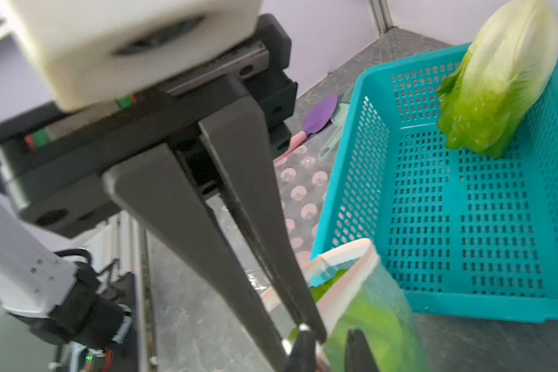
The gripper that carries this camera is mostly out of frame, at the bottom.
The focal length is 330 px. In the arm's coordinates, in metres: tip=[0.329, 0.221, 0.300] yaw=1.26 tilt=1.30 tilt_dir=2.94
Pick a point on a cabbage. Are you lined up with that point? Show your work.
Cabbage: at (488, 95)
Spot straight below the gripper: (328, 353)
Offset right in the picture ≈ 0.134 m
Offset up in the picture ≈ 0.309 m
Picture right, in the arm's axes = (cos(yaw), sin(yaw)) = (cos(1.26), sin(1.26)) = (0.306, 0.952)
Picture up, in the arm's axes = (-sin(yaw), cos(yaw)) = (-0.952, 0.306)
Move = offset right * picture right + offset up * picture up = 0.134 * (0.306, 0.952) + 0.309 * (-0.952, 0.306) = (-0.253, 0.222) m
Goal = tip + move = (0.329, 0.221) + (-0.253, 0.222) = (0.076, 0.443) m
Distance to move = sqrt((-0.253)^2 + 0.222^2) = 0.337 m
Lined up (within 0.02 m)? 0.337 >= 0.02, so no
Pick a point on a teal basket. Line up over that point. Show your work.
Teal basket: at (501, 240)
Spot straight below the gripper: (328, 353)
Offset right in the picture ≈ 0.104 m
Offset up in the picture ≈ 0.191 m
Picture right, in the arm's axes = (cos(yaw), sin(yaw)) = (cos(1.26), sin(1.26)) = (0.306, 0.952)
Picture up, in the arm's axes = (-sin(yaw), cos(yaw)) = (-0.952, 0.306)
Move = offset right * picture right + offset up * picture up = 0.104 * (0.306, 0.952) + 0.191 * (-0.952, 0.306) = (-0.150, 0.157) m
Goal = tip + move = (0.329, 0.221) + (-0.150, 0.157) = (0.179, 0.378) m
Distance to move = sqrt((-0.150)^2 + 0.157^2) = 0.217 m
Lined up before moving (within 0.02 m)? 0.217 >= 0.02, so no
